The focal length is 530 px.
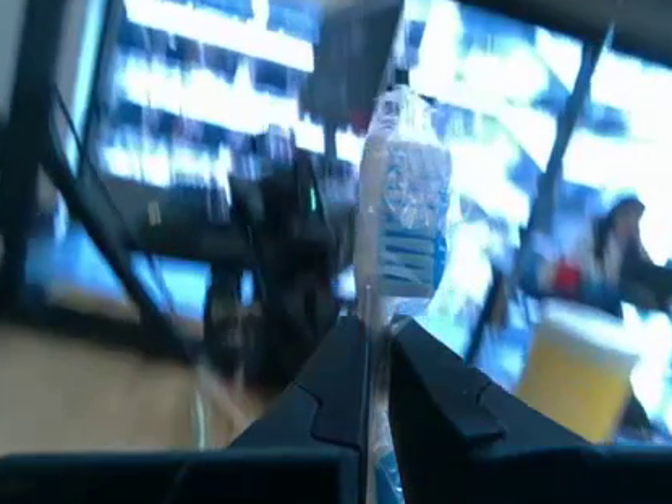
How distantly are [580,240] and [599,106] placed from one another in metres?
0.925

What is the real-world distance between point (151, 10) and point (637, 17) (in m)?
3.104

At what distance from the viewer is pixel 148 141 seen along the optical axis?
137.31 inches

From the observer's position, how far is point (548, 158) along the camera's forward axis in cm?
347.8

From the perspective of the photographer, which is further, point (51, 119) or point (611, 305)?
point (611, 305)

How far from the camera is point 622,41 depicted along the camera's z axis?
332.3cm

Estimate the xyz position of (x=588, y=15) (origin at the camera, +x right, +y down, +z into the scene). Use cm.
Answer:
(160.5, -150.4, 328.7)

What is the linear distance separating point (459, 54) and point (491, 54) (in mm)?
207

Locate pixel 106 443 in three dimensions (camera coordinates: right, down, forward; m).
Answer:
(-0.217, 0.180, 0.491)

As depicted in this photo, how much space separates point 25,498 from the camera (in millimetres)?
34

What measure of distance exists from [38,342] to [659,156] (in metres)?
3.881

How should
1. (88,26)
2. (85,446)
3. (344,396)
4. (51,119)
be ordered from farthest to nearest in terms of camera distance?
(88,26)
(51,119)
(85,446)
(344,396)

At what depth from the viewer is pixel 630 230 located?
3225 millimetres

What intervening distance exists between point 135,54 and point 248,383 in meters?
3.293

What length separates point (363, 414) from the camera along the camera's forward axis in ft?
0.216

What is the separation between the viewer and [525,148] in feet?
11.407

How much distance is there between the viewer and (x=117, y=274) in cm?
63.0

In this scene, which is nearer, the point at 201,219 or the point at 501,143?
the point at 201,219

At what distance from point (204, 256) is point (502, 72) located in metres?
2.978

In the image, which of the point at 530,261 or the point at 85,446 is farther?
the point at 530,261

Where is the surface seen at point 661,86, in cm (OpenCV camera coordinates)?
(211.9, -107.7, 337.8)

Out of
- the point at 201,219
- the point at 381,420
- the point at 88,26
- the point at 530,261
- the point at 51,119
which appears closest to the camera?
the point at 381,420

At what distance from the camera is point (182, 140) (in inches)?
137.04
